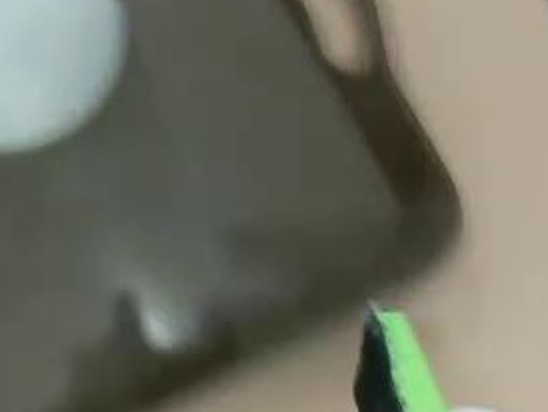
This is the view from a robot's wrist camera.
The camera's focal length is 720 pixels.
Q1. how far away is the spot at [73, 143] from the camera in this shot
Use a full sentence.
A1. Looking through the camera, the spot at [73, 143] is about 13 inches away.

Q2. What depth would a depth sensor at the camera report for the spot at [101, 379]? Use a full sentence.
A2. Along the camera's viewing axis, the spot at [101, 379] is 12 inches out.

Q3. How far is the spot at [181, 89] from me, looking through this camera? Use a full sentence.
A3. From where the picture was taken, the spot at [181, 89] is about 13 inches away.

Q4. What distance separates the spot at [119, 241] from the camera? Use a full sentence.
A4. The camera sees the spot at [119, 241] at a depth of 13 inches.

Q5. Need depth of the spot at [133, 87] from the camera. Use a full sentence.
A5. The camera's distance to the spot at [133, 87] comes out to 13 inches.

Q6. If I'm looking through this camera, how far away is the spot at [279, 393]? Tell me briefly.
A6. The camera depth at the spot at [279, 393] is 12 inches.

